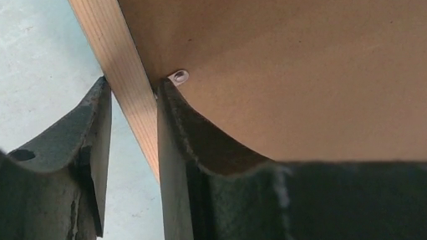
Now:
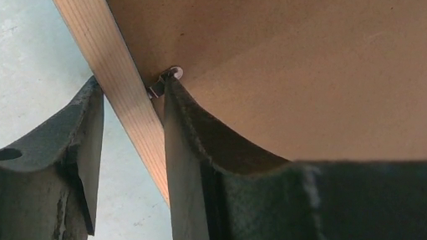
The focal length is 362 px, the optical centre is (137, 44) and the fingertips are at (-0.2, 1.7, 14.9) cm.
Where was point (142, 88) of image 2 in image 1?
[149, 89]
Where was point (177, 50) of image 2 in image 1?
[184, 55]
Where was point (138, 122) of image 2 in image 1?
[143, 121]
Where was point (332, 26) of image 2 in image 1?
[336, 40]
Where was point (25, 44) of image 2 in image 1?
[40, 43]
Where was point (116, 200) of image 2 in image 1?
[117, 192]
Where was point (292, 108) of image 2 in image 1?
[291, 114]
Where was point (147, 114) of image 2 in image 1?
[153, 114]
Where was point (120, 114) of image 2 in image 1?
[127, 113]
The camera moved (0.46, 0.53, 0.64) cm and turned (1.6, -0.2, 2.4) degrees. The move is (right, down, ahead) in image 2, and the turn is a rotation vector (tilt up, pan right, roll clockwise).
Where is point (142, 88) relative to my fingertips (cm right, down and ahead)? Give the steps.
Match in image 1: (149, 89)
Lens distortion: small
With the camera's turn undone = (149, 89) rotated by (-1.6, 0.2, -2.4) degrees = (152, 99)
Shift in y = 99 − 88 = 11 px
Pixels from centre = 99 − 44 = 55 px
Depth = (focal length × move down − pixels from centre × move ahead) ÷ shift = (362 × 0.53 − 55 × 0.64) ÷ 11 = (191.86 − 35.2) ÷ 11 = 156.66 ÷ 11 = 14.2 cm
Right of the camera = (x − centre x) × depth ÷ focal length = (142 − 137) × 14.2 ÷ 362 = 0.2 cm
Down from the camera = (y − centre y) × depth ÷ focal length = (88 − 44) × 14.2 ÷ 362 = 1.7 cm
From the fingertips = (right, down, depth) − fingertips = (0.2, 1.7, 14.2) − (-0.2, 1.7, 14.9) = (0.4, 0.0, -0.7) cm
Between the fingers? yes
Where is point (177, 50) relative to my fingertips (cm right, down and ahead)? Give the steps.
Match in image 1: (184, 55)
Lens distortion: small
With the camera's turn undone = (184, 55) rotated by (-1.6, 0.2, -2.4) degrees = (186, 63)
Shift in y = 63 − 50 = 13 px
Pixels from centre = 63 − 44 = 19 px
Depth = (focal length × move down − pixels from centre × move ahead) ÷ shift = (362 × 0.53 − 19 × 0.64) ÷ 13 = (191.86 − 12.16) ÷ 13 = 179.7 ÷ 13 = 13.8 cm
Right of the camera = (x − centre x) × depth ÷ focal length = (177 − 137) × 13.8 ÷ 362 = 1.5 cm
Down from the camera = (y − centre y) × depth ÷ focal length = (50 − 44) × 13.8 ÷ 362 = 0.2 cm
From the fingertips = (right, down, depth) − fingertips = (1.5, 0.2, 13.8) − (-0.2, 1.7, 14.9) = (1.7, -1.5, -1.1) cm
Between the fingers? no
